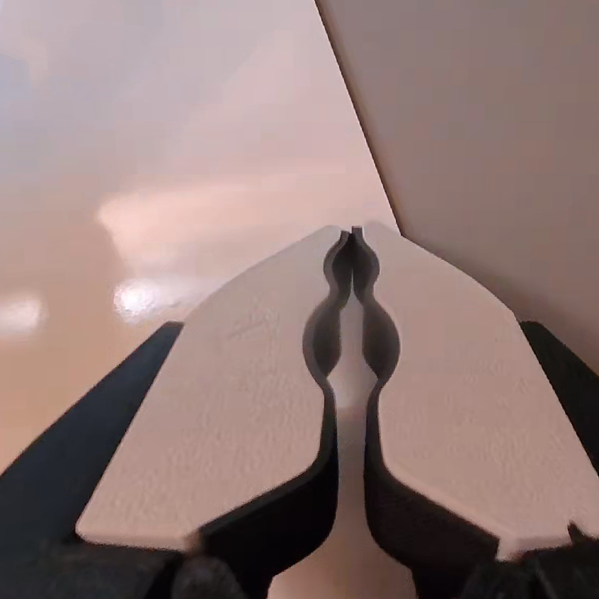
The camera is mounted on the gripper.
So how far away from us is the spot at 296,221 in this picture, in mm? 152 mm
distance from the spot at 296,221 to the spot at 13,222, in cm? 8.1 cm
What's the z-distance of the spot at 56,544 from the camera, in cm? 6.7 cm
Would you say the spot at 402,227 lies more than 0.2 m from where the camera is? no
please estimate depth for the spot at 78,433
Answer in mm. 80 mm
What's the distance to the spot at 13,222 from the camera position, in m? 0.169 m
